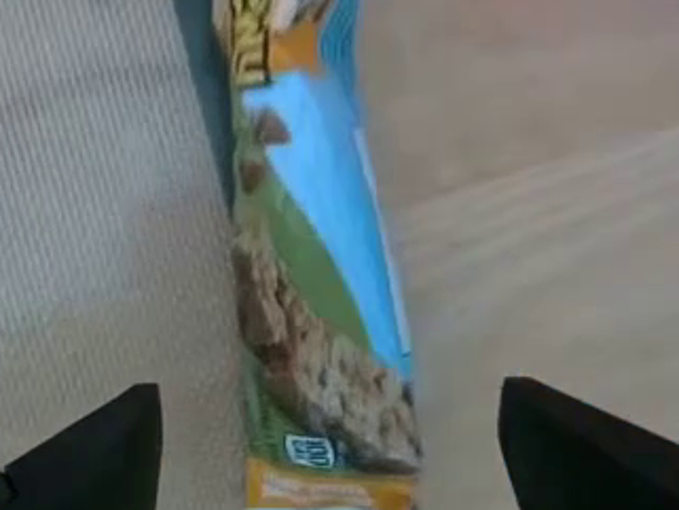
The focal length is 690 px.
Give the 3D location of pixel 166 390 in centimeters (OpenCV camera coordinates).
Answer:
(-3.9, 3.0, 14.9)

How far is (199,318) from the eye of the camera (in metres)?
0.15

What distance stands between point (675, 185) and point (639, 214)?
12mm

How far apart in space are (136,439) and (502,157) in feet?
0.37

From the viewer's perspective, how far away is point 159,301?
149mm

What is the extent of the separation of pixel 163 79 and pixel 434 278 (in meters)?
0.08

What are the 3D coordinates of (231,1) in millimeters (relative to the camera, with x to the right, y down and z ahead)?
(-21, -49, 132)

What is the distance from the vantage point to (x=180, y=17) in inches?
5.96

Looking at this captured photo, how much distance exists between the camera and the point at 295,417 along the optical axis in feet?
0.45

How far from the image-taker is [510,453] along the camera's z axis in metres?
0.10

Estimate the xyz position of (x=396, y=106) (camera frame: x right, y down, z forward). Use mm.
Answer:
(12, -34, 162)

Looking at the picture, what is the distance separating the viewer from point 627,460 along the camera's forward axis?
79 millimetres

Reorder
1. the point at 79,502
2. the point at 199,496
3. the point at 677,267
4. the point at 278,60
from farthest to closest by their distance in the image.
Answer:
the point at 677,267, the point at 199,496, the point at 278,60, the point at 79,502

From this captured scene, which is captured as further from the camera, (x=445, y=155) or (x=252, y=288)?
(x=445, y=155)

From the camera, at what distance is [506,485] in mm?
166

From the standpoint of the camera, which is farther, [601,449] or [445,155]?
[445,155]

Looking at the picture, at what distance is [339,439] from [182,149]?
71 millimetres

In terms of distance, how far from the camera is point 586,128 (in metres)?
0.17

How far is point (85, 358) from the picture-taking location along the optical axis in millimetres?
146

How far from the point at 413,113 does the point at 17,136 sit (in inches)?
3.51

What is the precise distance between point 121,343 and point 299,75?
70mm

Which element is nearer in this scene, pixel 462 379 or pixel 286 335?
pixel 286 335

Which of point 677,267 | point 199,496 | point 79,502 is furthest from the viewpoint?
point 677,267
